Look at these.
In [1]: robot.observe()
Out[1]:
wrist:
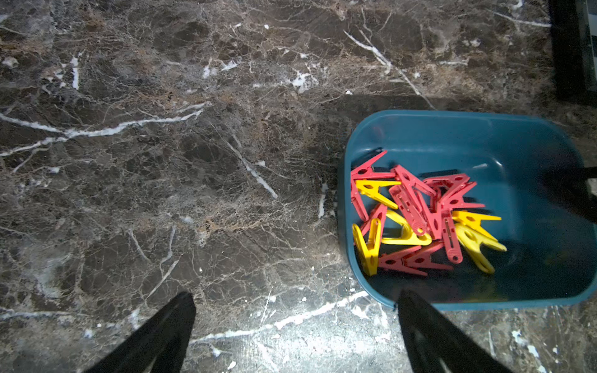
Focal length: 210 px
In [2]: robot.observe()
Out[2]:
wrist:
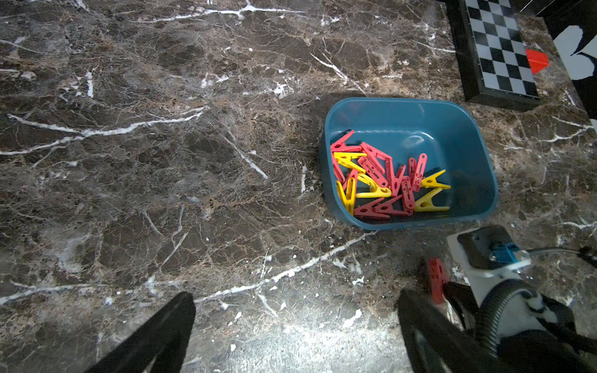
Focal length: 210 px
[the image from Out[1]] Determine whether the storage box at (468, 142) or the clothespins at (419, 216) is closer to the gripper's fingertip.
That would be the clothespins.

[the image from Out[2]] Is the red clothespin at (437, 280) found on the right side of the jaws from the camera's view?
Yes.

